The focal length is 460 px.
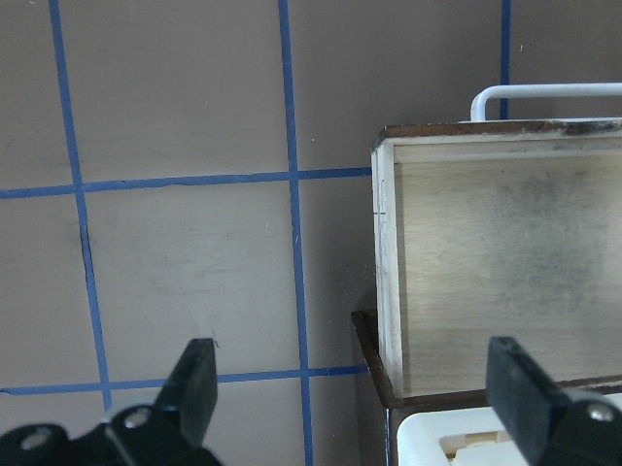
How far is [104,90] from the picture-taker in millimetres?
488

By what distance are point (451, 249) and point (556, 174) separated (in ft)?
0.388

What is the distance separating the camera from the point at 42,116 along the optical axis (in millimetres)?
490

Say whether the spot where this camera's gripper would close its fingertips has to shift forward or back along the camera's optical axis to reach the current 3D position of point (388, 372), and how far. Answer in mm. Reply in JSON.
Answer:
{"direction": "forward", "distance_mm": 229}

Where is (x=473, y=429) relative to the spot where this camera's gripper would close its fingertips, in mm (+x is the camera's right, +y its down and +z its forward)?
(93, 95, 147)

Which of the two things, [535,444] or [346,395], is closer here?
[535,444]

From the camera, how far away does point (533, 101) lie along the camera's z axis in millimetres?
507

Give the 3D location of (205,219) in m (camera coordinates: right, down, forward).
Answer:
(-0.128, -0.014, 0.514)

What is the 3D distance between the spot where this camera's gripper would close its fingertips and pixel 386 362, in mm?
250

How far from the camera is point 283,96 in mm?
496

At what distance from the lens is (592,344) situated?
41.7cm

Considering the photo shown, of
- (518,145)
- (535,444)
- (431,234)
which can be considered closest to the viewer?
(535,444)

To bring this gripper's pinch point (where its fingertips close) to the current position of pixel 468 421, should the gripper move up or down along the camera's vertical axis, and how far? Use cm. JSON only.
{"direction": "down", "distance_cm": 9.3}

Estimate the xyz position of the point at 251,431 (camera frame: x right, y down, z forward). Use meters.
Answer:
(-0.083, 0.245, 0.556)

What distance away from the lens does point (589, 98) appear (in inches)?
20.06

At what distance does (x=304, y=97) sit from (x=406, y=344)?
28.0 cm

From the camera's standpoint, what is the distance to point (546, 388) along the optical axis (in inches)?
4.28

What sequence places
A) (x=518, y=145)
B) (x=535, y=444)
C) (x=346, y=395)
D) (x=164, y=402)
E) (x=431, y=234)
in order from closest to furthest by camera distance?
(x=535, y=444) < (x=164, y=402) < (x=518, y=145) < (x=431, y=234) < (x=346, y=395)

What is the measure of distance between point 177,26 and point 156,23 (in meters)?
0.021

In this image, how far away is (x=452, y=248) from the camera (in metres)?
0.410

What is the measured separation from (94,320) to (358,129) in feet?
1.229

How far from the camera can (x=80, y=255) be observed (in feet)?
1.688

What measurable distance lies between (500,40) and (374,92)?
148mm

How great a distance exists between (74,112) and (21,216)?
0.434ft

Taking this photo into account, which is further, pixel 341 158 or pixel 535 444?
pixel 341 158

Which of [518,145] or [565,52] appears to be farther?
[565,52]

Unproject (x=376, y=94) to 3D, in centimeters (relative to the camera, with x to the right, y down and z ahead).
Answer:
(6.3, -15.1, 50.0)
